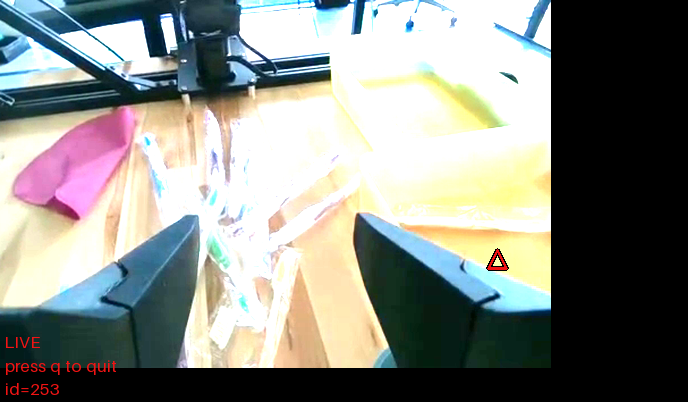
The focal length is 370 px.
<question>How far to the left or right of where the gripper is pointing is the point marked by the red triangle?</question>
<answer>21.4 cm right</answer>
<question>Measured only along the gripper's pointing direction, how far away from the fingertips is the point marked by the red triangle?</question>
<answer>approx. 18.4 cm</answer>
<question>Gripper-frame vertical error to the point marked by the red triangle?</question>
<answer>14.2 cm down</answer>
